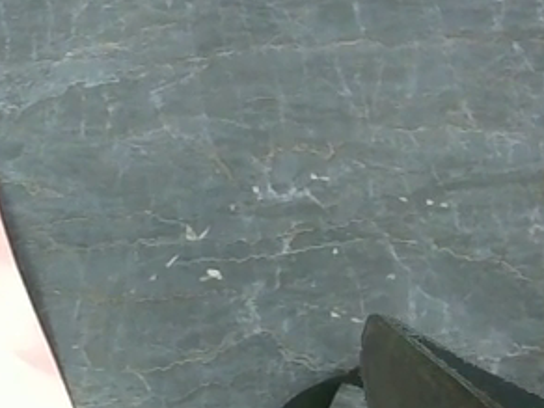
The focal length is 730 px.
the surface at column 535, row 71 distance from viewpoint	0.416m.
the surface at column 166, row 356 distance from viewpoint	0.362m.
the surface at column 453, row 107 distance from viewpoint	0.409m.
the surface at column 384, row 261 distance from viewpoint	0.379m.
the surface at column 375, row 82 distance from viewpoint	0.415m.
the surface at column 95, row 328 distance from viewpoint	0.366m.
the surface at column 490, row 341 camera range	0.365m.
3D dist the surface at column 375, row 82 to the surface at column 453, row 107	0.043m.
